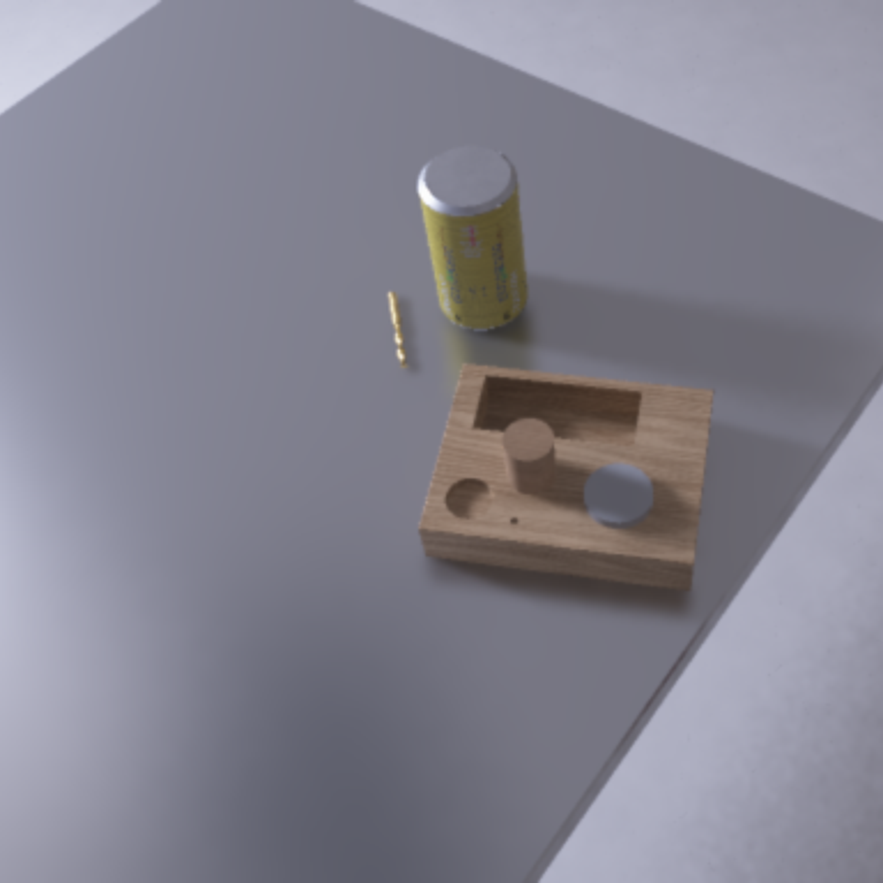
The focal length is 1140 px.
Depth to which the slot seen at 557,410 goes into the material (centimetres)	2.8cm
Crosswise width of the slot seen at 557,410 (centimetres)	4.5cm
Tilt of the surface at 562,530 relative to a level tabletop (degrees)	0°
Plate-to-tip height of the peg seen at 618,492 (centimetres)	0.8cm
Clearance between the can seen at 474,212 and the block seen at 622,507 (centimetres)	5.5cm
